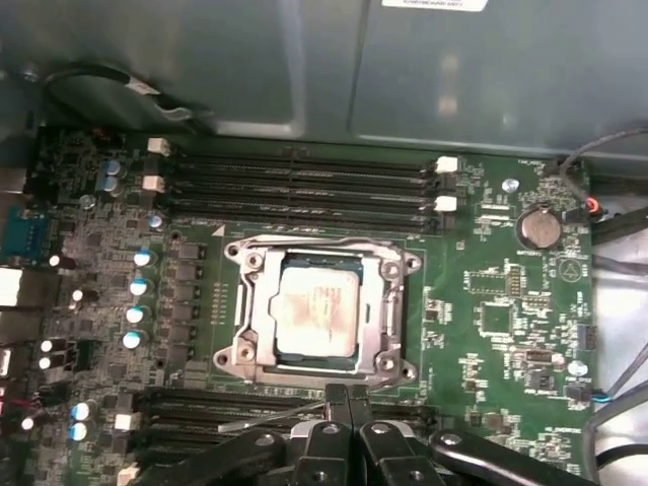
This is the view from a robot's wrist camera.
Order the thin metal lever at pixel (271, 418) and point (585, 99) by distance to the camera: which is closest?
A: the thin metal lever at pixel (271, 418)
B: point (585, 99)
B: point (585, 99)
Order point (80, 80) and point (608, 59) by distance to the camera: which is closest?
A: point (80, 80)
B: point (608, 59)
B: point (608, 59)
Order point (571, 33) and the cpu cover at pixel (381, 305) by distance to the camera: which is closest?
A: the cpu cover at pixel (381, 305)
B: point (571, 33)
B: point (571, 33)
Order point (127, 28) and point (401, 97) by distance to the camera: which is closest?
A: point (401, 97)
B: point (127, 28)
B: point (127, 28)
